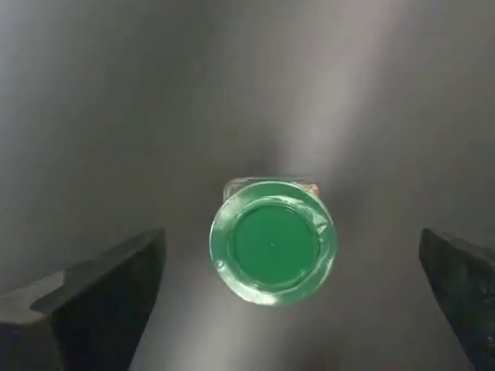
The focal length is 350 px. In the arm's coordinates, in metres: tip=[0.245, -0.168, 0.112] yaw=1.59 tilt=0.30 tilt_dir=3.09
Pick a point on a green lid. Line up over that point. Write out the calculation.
Green lid: at (273, 235)
Spot straight below the gripper: (293, 236)
Offset right in the picture ~ -0.007 m
Offset up in the picture ~ 0.000 m
Picture right, in the arm's axes = (cos(yaw), sin(yaw)) = (cos(1.59), sin(1.59)) = (-0.019, 1.000)
Picture up, in the arm's axes = (-sin(yaw), cos(yaw)) = (-1.000, -0.019)
Move = offset right * picture right + offset up * picture up = -0.007 * (-0.019, 1.000) + 0.000 * (-1.000, -0.019) = (0.000, -0.007) m
Goal = tip + move = (0.245, -0.168) + (0.000, -0.007) = (0.245, -0.175) m
Distance to move = sqrt(0.000**2 + (-0.007)**2) = 0.007 m
Already lined up (within 0.02 m)? 0.007 < 0.02, so yes
